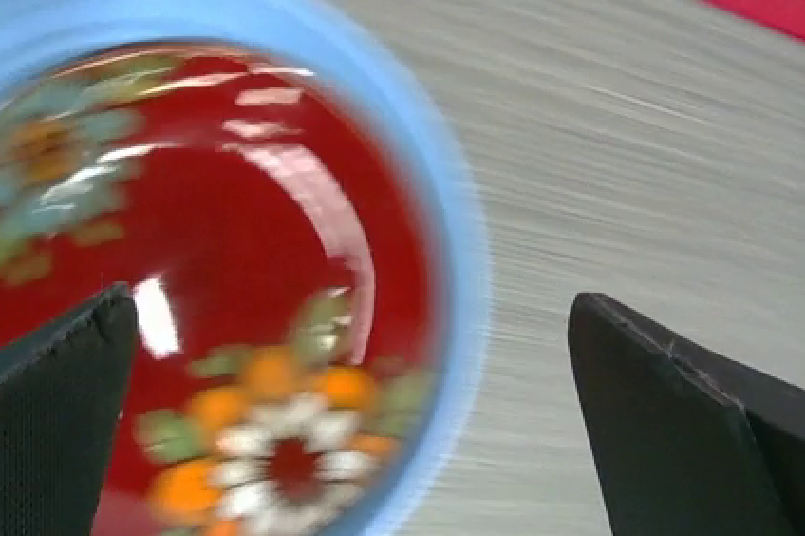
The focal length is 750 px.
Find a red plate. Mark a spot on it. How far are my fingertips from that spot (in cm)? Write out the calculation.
Where the fingertips would meet: pixel (359, 304), depth ≈ 14.9 cm
Red plate: pixel (190, 172), depth ≈ 22.7 cm
Ahead = object depth - fingertip depth = 22.7 - 14.9 = 7.8 cm
Right of the fingertips ≈ -5.3 cm
Down from the fingertips ≈ -3.1 cm
Straight-line distance = sqrt(ahead^2 + right^2 + down^2) = sqrt(7.8^2 + (-5.3)^2 + (-3.1)^2) = 9.9 cm
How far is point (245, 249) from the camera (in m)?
0.233
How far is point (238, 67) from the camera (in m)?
0.229
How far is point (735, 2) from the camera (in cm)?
34.1
